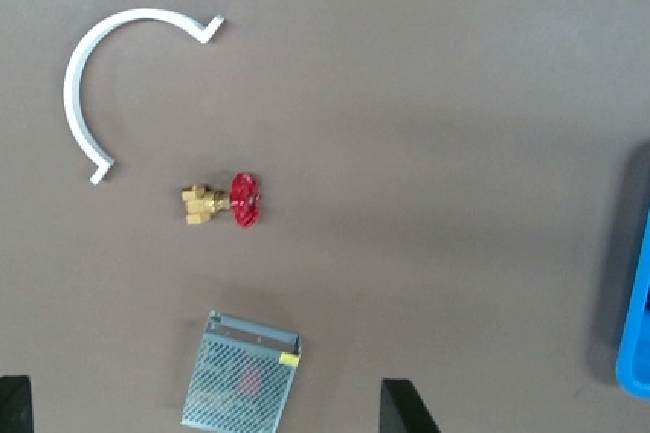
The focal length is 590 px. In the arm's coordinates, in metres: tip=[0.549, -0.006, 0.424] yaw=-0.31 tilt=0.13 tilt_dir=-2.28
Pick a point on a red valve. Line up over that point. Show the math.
Red valve: pixel (246, 197)
Spot straight below the gripper: (253, 162)
Gap right in the picture ≈ -0.005 m
Gap up in the picture ≈ -0.027 m
Picture right, in the arm's axes = (cos(yaw), sin(yaw)) = (cos(-0.31), sin(-0.31)) = (0.952, -0.305)
Picture up, in the arm's axes = (-sin(yaw), cos(yaw)) = (0.305, 0.952)
Move = gap right · picture right + gap up · picture up = -0.005 · (0.952, -0.305) + (-0.027) · (0.305, 0.952) = (-0.013, -0.024) m
Goal = tip + move = (0.549, -0.006) + (-0.013, -0.024) = (0.536, -0.030) m
Length of the move = √((-0.013)² + (-0.024)²) = 0.027 m
Lined up before the move (within 0.02 m)? 0.027 ≥ 0.02, so no
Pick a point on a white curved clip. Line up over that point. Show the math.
White curved clip: pixel (138, 14)
Spot straight below the gripper: (253, 162)
Gap right in the picture ≈ -0.103 m
Gap up in the picture ≈ 0.142 m
Picture right, in the arm's axes = (cos(yaw), sin(yaw)) = (cos(-0.31), sin(-0.31)) = (0.952, -0.305)
Picture up, in the arm's axes = (-sin(yaw), cos(yaw)) = (0.305, 0.952)
Move = gap right · picture right + gap up · picture up = -0.103 · (0.952, -0.305) + 0.142 · (0.305, 0.952) = (-0.055, 0.167) m
Goal = tip + move = (0.549, -0.006) + (-0.055, 0.167) = (0.494, 0.161) m
Length of the move = √((-0.055)² + 0.167²) = 0.176 m
Lined up before the move (within 0.02 m)? 0.176 ≥ 0.02, so no
